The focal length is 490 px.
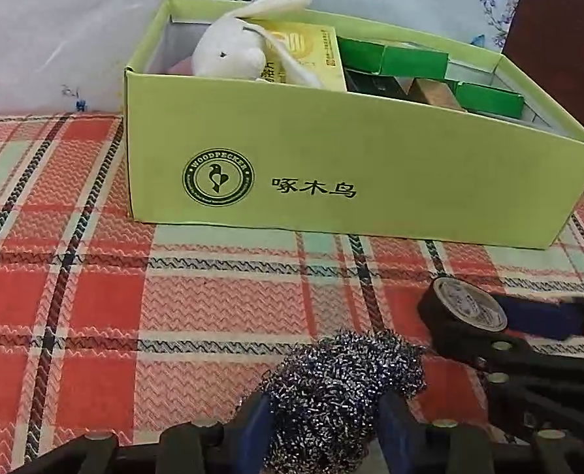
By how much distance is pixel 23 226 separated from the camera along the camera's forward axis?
0.239 metres

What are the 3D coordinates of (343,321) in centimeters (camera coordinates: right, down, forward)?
(2.5, 4.1, 23.1)

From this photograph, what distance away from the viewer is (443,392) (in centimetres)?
20.8

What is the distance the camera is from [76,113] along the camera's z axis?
35.2 cm

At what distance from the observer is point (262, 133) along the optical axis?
23.0 cm

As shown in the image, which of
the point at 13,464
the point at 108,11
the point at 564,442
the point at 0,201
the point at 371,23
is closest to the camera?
the point at 564,442

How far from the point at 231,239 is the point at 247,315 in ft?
0.172

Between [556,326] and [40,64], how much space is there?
39.5 centimetres

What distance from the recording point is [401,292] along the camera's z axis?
254 millimetres

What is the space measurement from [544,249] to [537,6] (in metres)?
0.217

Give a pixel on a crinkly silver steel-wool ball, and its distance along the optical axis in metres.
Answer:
(341, 410), 0.132 metres

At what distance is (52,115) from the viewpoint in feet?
1.125

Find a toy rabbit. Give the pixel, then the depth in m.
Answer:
[234, 49], 0.248 m

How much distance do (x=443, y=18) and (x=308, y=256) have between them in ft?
0.779

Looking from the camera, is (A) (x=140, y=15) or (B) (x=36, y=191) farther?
(A) (x=140, y=15)

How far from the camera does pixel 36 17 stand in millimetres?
306

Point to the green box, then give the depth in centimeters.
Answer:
[364, 169], 25.0 centimeters

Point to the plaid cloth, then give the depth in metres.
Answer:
[4, 314], 0.196 metres

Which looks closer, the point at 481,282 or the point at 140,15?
the point at 481,282

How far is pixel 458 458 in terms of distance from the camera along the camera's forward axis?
8.1cm

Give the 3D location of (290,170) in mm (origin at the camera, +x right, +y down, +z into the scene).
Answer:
(-1, -34, 247)
